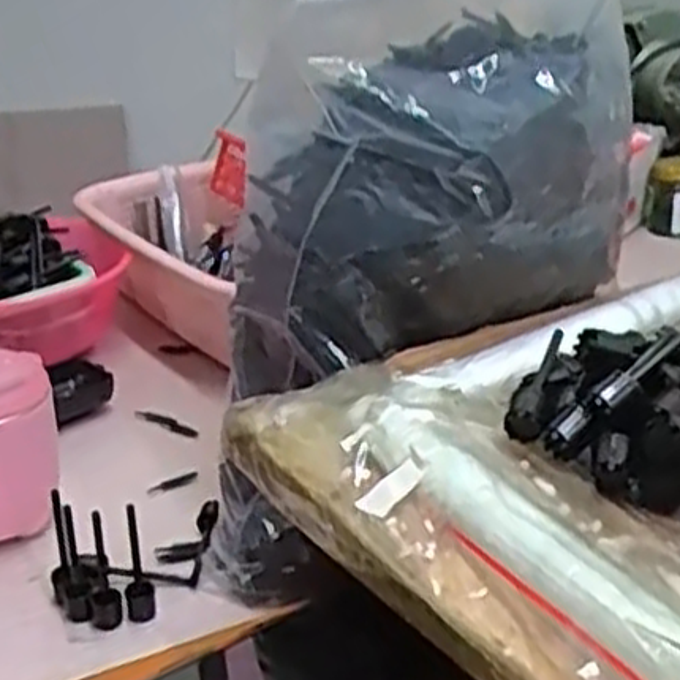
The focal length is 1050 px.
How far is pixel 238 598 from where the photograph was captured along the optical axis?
1.770 feet

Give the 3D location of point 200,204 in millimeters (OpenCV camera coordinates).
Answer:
(-130, -125, 964)

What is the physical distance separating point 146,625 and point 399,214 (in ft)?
0.774

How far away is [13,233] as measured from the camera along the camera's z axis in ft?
2.513

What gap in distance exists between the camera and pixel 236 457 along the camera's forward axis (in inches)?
17.07

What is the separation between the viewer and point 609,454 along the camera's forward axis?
35.2 cm

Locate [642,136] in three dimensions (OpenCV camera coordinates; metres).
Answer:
(0.281, -0.189, 0.982)

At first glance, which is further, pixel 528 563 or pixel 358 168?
pixel 358 168

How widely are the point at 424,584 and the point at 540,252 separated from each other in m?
0.207

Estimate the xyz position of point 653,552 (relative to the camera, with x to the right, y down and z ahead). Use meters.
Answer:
(0.095, 0.065, 0.327)

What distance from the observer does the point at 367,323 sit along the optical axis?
49.3 cm

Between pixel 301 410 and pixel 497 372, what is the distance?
0.079 metres

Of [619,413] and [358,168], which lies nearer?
[619,413]

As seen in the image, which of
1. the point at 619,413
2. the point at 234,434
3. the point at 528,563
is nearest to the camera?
the point at 528,563

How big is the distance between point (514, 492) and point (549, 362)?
76mm

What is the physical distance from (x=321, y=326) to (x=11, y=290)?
0.332 metres

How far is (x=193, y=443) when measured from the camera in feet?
2.229

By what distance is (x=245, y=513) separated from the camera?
1.753ft

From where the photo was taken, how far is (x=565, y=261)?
50.1 cm

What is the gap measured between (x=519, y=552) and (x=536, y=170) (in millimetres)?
213

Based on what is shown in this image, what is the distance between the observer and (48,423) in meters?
0.565

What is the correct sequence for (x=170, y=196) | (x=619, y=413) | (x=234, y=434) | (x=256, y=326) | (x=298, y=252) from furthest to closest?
(x=170, y=196) → (x=256, y=326) → (x=298, y=252) → (x=234, y=434) → (x=619, y=413)
